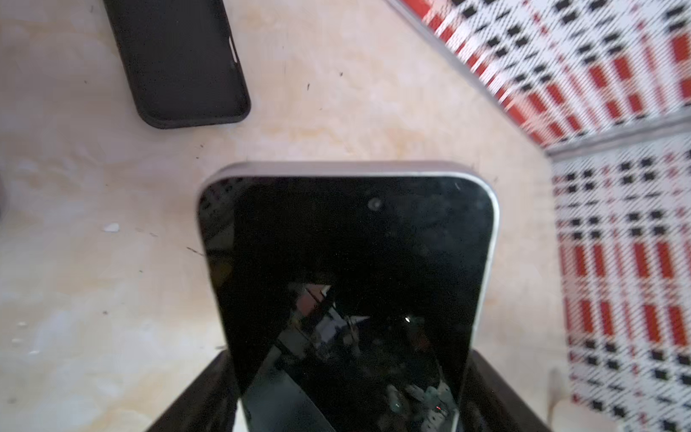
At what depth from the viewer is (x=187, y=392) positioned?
0.076m

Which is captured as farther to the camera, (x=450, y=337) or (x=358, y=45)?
(x=358, y=45)

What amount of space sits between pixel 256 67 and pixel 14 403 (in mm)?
237

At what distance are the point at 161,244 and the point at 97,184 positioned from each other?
47 millimetres

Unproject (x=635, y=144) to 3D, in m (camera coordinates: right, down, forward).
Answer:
(0.653, -0.151, 0.633)

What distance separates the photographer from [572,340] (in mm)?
666

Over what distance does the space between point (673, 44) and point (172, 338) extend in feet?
2.457

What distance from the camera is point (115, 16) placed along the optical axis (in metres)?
0.177

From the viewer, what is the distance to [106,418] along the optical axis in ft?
0.534

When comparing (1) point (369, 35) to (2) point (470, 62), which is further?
(2) point (470, 62)

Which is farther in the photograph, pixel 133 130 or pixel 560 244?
pixel 560 244

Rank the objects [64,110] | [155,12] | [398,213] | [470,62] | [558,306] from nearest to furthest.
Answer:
[398,213], [64,110], [155,12], [470,62], [558,306]

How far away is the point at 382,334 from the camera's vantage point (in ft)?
0.274

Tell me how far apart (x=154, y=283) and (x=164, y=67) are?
13.4 centimetres

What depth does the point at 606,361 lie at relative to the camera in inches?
24.42

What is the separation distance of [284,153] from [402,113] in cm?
18.1

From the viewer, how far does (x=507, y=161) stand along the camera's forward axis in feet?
1.794

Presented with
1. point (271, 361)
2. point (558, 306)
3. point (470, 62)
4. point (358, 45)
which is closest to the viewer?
point (271, 361)

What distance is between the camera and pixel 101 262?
0.546 feet

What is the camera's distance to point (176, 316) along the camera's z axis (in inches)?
7.36

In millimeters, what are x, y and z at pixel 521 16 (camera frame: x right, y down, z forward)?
(274, -292, 432)

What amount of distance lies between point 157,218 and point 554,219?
2.596ft

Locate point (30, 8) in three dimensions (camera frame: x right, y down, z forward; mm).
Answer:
(-174, -108, 156)
